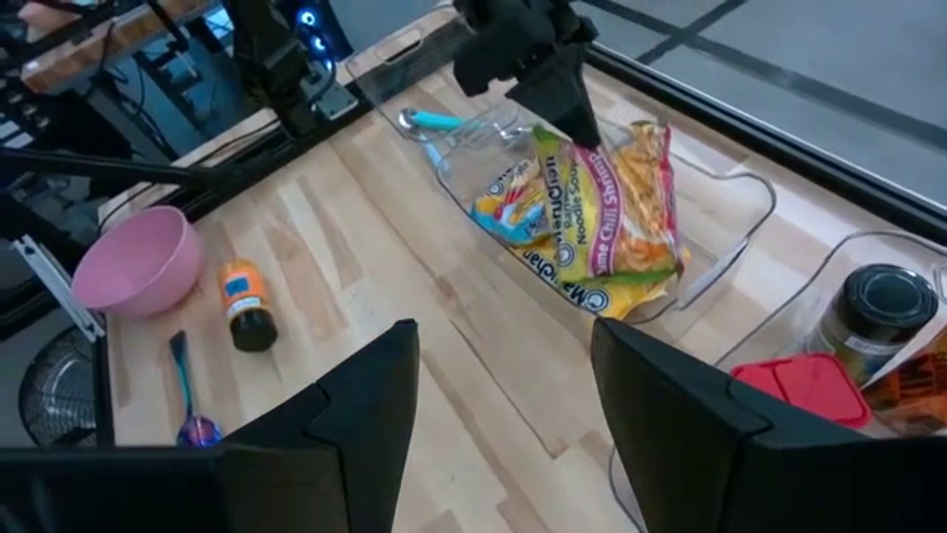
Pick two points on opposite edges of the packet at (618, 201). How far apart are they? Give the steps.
Physical span ≈ 9.9 cm
Edges: (548, 208), (672, 197)
Apparent span = √((672 - 548)² + (208 - 197)²) = 124 px
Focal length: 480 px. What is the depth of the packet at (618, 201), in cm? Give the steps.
Depth = focal length · physical span / apparent span = 480 · 9.9 / 124 = 38.3 cm
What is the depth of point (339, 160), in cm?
68.7
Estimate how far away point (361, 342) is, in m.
0.496
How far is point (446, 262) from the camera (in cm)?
52.8
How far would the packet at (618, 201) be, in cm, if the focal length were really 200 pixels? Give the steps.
Depth = focal length · physical span / apparent span = 200 · 9.9 / 124 = 16.0 cm
